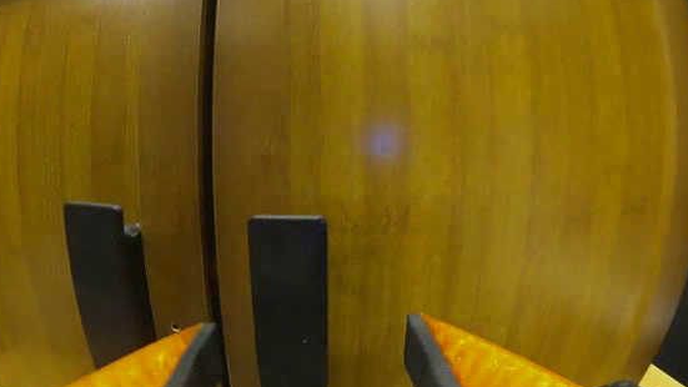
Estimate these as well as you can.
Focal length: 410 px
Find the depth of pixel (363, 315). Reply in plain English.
It's 19.8 centimeters away.
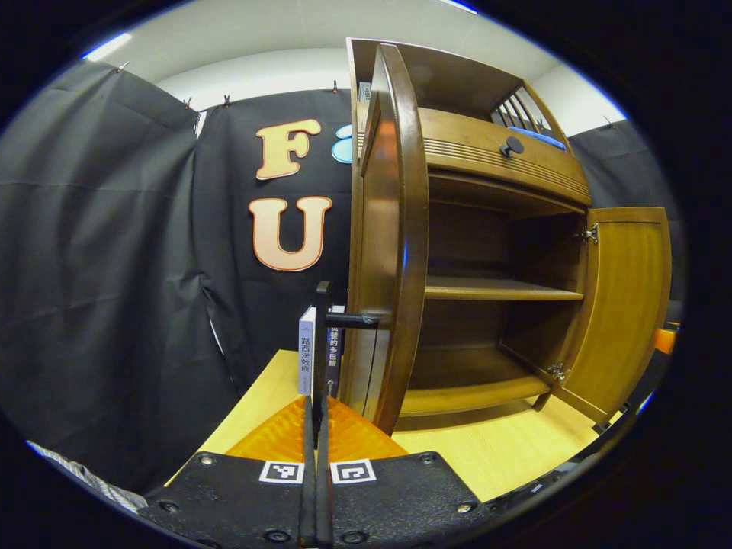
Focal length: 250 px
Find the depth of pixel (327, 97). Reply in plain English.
It's 57.2 centimeters away.
